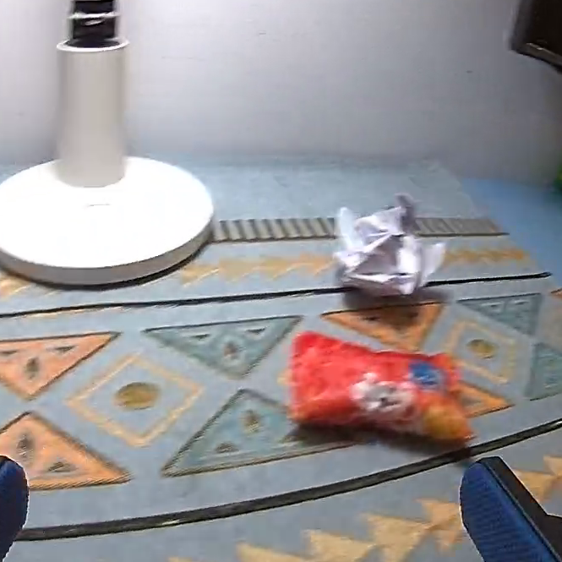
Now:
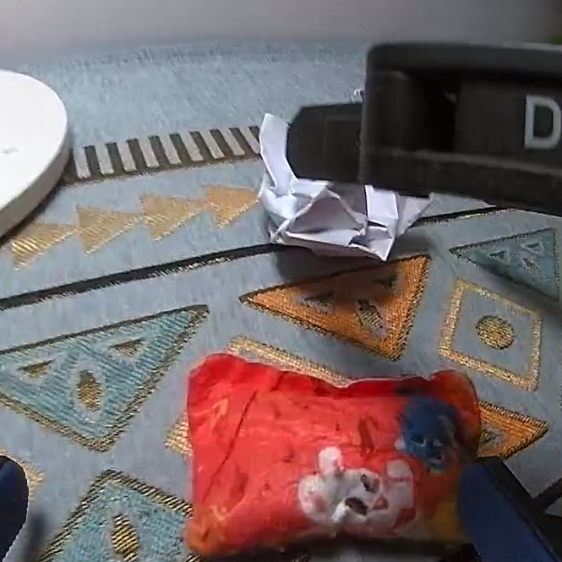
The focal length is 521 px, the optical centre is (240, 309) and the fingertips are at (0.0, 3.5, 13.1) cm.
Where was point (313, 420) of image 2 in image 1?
[362, 361]
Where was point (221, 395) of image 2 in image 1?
[311, 352]
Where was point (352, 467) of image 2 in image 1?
[381, 381]
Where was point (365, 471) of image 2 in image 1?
[388, 383]
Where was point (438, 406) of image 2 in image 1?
[433, 367]
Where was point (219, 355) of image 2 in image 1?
[310, 335]
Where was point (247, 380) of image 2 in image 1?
[326, 346]
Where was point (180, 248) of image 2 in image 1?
[285, 285]
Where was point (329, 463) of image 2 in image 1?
[369, 378]
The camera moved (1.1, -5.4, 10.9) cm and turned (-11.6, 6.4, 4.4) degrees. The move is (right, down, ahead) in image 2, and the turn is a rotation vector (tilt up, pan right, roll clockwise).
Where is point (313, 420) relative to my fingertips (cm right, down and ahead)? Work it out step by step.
Match in image 1: (362, 361)
Lens distortion: small
Corrected for the turn = (362, 361) rotated by (11.6, -6.4, -4.4) degrees = (301, 248)
Shift in y = 248 − 420 = -172 px
Pixels from centre = 248 − 309 = -61 px
Depth = (focal length × move down − pixels from centre × move ahead) ÷ shift = (521 × (-5.4) − (-61) × 10.9) ÷ (-172) = (-2813.4 − (-664.9)) ÷ (-172) = -2148.5 ÷ (-172) = 12.5 cm
Right of the camera = (x − centre x) × depth ÷ focal length = (313 − 240) × 12.5 ÷ 521 = 1.8 cm
Down from the camera = (y − centre y) × depth ÷ focal length = (420 − 309) × 12.5 ÷ 521 = 2.7 cm
Offset = (right, down, depth) − fingertips = (1.8, 2.7, 12.5) − (0.0, 3.5, 13.1) = (1.8, -0.8, -0.6) cm
Between the fingers? yes
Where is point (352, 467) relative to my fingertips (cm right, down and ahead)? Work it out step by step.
Match in image 1: (381, 381)
Lens distortion: small
Corrected for the turn = (381, 381) rotated by (11.6, -6.4, -4.4) degrees = (320, 266)
Shift in y = 266 − 467 = -201 px
Pixels from centre = 266 − 309 = -43 px
Depth = (focal length × move down − pixels from centre × move ahead) ÷ shift = (521 × (-5.4) − (-43) × 10.9) ÷ (-201) = (-2813.4 − (-468.7)) ÷ (-201) = -2344.7 ÷ (-201) = 11.7 cm
Right of the camera ≈ 2.6 cm
Down from the camera ≈ 3.7 cm
Offset = (right, down, depth) − fingertips = (2.6, 3.7, 11.7) − (0.0, 3.5, 13.1) = (2.6, 0.2, -1.4) cm
Between the fingers? maybe
